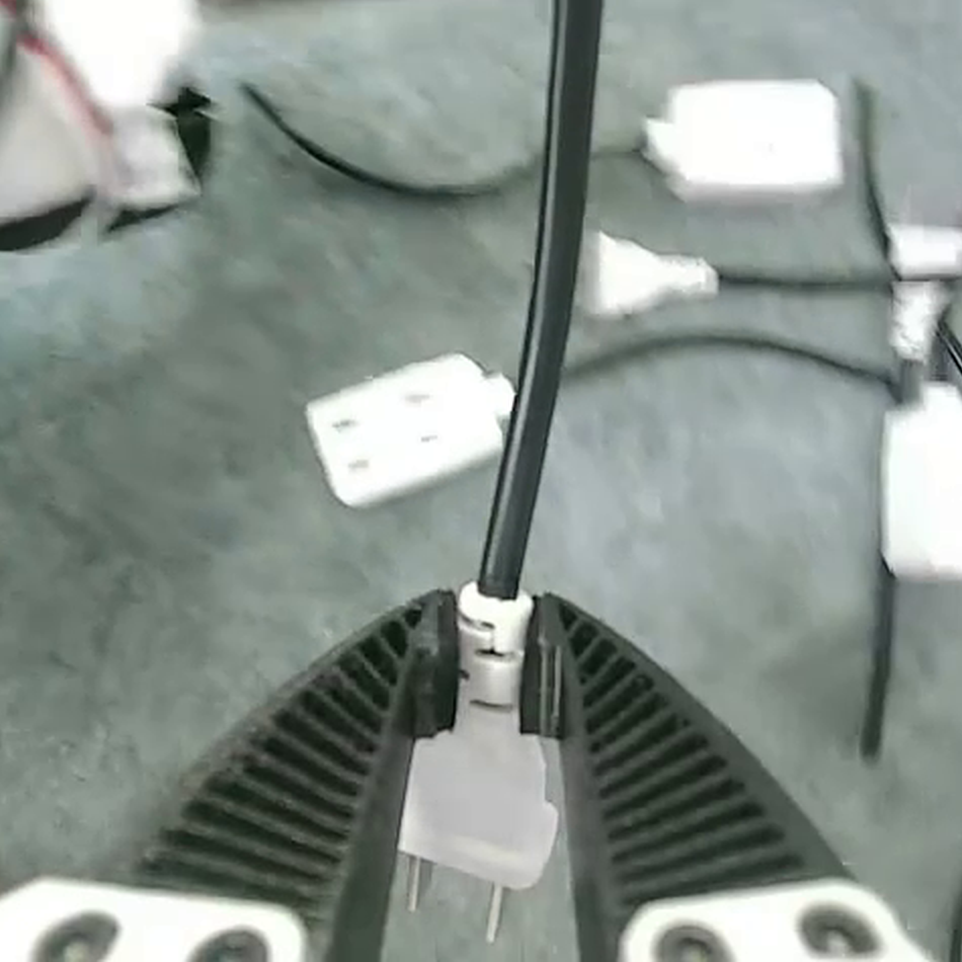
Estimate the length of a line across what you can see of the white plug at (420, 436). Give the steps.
Physical size ≈ 3.2 cm
Edge pixels: (397, 372), (437, 480)
Size in the image = √((437 − 397)² + (480 − 372)²) = 115 px
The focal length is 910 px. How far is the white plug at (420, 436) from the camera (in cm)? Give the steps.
Distance = focal length × physical size ÷ size in the image = 910 × 3.2 ÷ 115 = 25.3 cm
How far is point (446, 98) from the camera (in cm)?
28.0
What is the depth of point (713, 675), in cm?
28.8
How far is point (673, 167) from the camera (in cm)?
27.6
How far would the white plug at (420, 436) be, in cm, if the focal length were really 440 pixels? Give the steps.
Distance = focal length × physical size ÷ size in the image = 440 × 3.2 ÷ 115 = 12.2 cm
